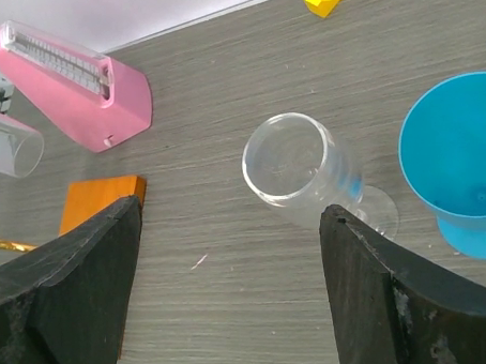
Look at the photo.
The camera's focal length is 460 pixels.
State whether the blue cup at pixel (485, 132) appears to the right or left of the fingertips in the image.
right
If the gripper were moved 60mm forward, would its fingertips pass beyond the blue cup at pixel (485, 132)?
nope
